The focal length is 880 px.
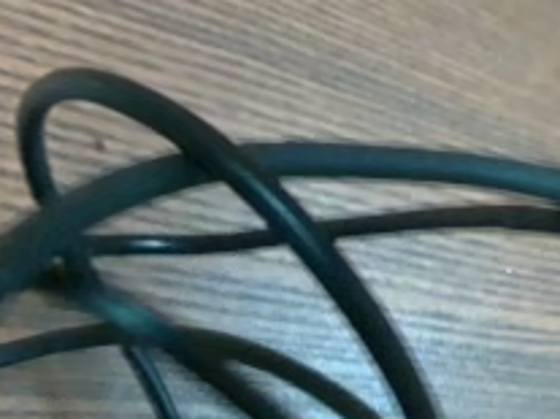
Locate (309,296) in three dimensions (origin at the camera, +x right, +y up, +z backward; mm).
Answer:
(7, -18, -186)

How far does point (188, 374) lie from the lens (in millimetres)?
170

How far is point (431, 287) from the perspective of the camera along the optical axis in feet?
0.677

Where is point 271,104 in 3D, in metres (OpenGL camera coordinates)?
(-0.001, 0.022, -0.184)

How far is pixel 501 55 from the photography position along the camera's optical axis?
0.226 meters

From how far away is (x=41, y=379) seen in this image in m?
0.154

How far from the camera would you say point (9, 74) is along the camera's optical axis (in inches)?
6.08

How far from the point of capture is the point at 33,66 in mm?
157

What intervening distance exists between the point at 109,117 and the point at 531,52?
124 mm

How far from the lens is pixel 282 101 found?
0.608 ft

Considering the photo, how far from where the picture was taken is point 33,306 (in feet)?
0.508

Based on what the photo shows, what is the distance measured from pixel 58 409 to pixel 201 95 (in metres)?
0.063

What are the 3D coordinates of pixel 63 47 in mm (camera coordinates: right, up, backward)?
(-37, 28, -160)

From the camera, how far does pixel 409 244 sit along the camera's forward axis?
0.203m
